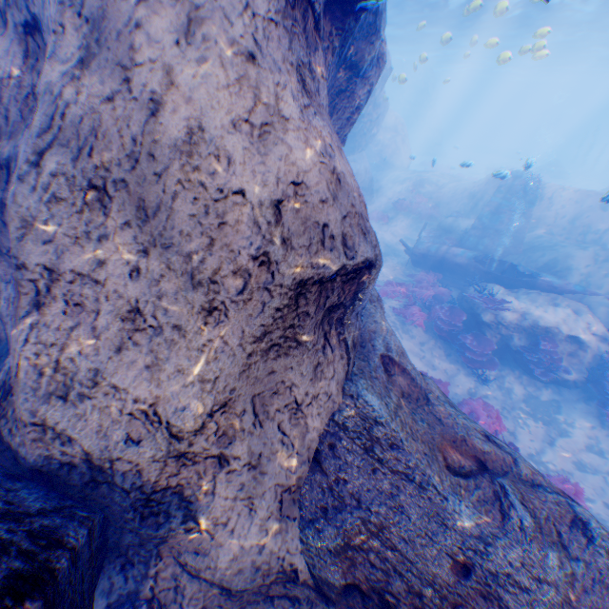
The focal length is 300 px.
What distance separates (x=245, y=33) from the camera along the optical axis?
2.74 meters

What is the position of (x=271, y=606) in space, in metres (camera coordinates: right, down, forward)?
(-0.40, 3.66, 3.69)

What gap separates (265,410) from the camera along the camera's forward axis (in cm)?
335

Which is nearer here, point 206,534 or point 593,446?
point 206,534

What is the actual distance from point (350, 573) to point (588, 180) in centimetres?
5222

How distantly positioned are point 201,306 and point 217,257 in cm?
49

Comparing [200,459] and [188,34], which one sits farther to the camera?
[200,459]

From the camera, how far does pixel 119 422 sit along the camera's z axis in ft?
9.32

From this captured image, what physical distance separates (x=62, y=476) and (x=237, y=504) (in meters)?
1.72

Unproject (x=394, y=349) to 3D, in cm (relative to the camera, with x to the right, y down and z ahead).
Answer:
(145, 73, 490)

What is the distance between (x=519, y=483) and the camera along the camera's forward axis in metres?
3.57

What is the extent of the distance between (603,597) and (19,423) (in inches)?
238

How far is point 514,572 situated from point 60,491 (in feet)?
15.1

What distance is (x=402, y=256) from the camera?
1762 cm

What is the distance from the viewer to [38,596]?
170cm

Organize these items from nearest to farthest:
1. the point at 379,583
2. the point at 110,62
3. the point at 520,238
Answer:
the point at 110,62, the point at 379,583, the point at 520,238

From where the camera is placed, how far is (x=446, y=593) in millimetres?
3064

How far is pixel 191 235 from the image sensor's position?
9.11 ft

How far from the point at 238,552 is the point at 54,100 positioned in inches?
186

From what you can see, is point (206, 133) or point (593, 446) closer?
point (206, 133)

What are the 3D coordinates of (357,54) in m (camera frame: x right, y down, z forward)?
(1.02, -4.82, 5.88)

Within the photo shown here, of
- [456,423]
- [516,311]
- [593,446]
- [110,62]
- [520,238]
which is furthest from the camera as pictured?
[520,238]

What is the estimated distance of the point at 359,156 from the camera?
20.5 m
